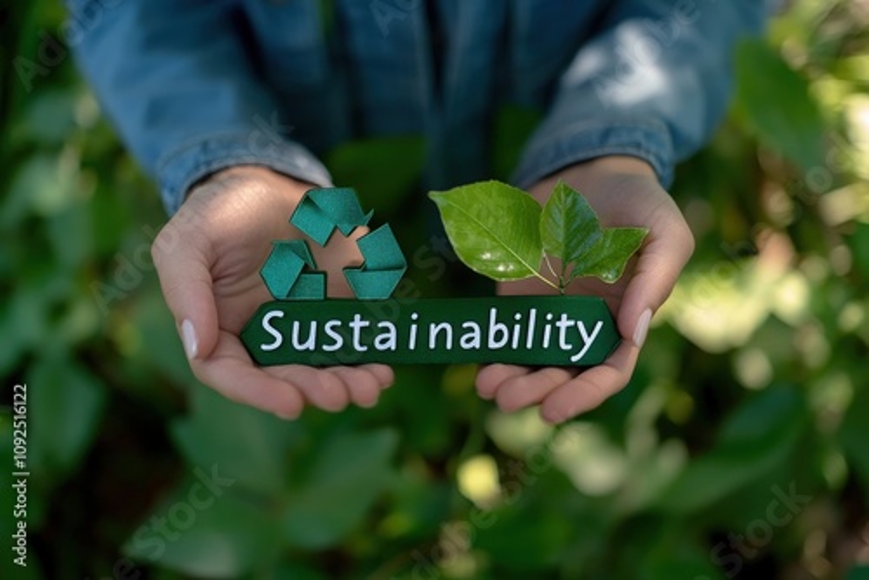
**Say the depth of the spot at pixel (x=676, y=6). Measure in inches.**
51.9 inches

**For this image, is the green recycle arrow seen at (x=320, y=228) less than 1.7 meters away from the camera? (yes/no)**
yes

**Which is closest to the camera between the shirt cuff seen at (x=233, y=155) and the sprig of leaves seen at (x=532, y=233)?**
the sprig of leaves

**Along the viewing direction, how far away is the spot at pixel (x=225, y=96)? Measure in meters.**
1.203 meters

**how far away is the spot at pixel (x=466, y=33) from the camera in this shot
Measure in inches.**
52.6 inches

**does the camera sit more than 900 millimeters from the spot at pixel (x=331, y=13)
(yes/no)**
yes

